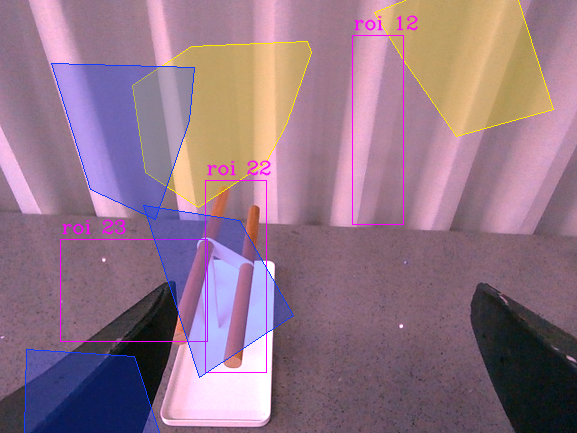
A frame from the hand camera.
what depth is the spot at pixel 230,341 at 29.8 centimetres
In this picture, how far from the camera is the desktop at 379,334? 46.7 centimetres
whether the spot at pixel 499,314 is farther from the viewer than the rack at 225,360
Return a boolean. false
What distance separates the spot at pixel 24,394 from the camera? 6.0 centimetres
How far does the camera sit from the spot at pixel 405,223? 72.5 centimetres
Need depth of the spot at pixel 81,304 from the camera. 48.6 centimetres
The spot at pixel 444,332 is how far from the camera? 47.2 centimetres
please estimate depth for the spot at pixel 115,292 51.0 centimetres
